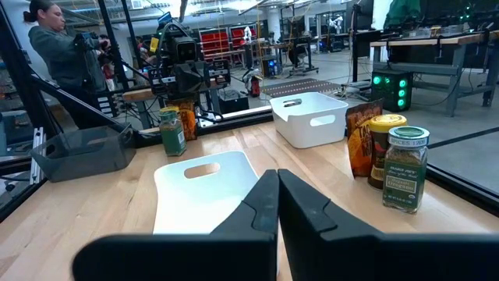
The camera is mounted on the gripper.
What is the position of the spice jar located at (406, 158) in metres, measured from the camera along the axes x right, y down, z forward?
[0.197, 0.025, 0.313]
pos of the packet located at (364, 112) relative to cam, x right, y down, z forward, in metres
[0.185, -0.043, 0.404]
